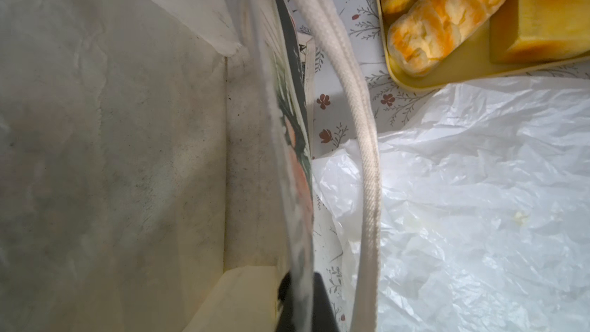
**Question:** fingers to the white plastic bag at x=513, y=166 how far
**Answer:** About 6.8 inches

